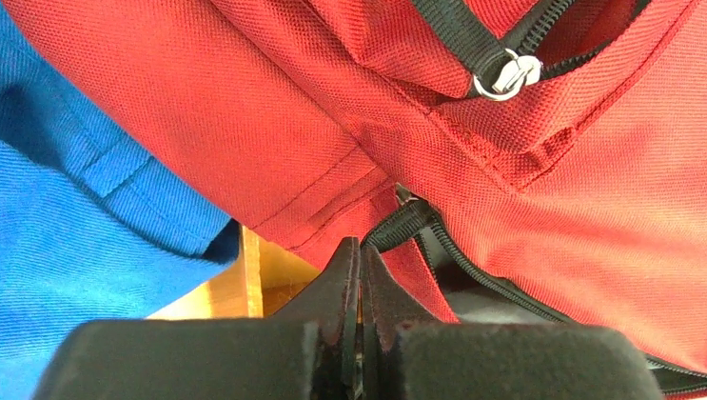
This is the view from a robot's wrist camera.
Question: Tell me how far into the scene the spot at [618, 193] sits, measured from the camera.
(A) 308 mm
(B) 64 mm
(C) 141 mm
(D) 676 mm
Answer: C

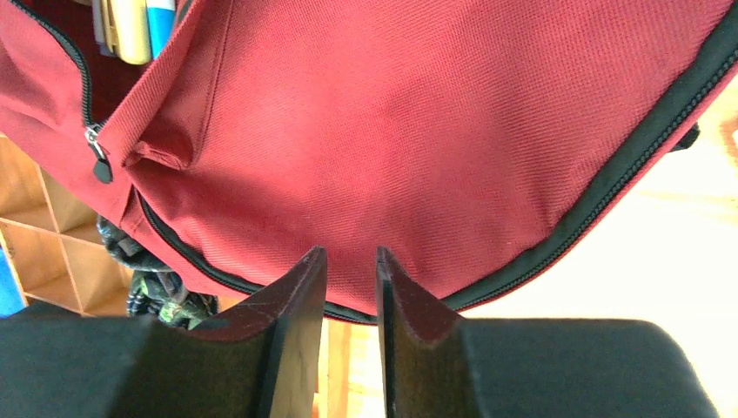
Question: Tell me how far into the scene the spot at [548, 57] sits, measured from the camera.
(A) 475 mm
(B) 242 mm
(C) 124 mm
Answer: C

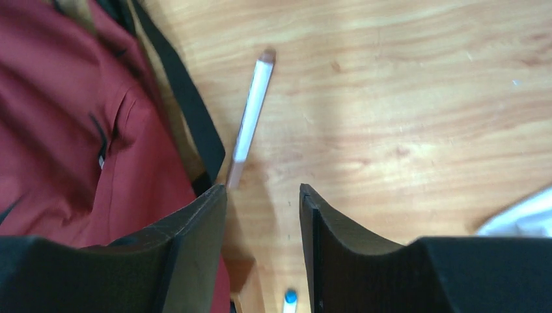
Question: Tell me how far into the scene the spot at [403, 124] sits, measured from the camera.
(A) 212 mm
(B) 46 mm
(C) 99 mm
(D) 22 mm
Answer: A

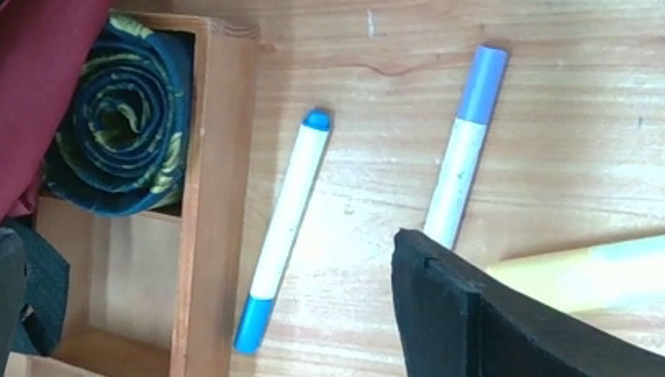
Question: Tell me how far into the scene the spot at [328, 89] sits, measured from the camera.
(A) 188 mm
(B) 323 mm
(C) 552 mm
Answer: B

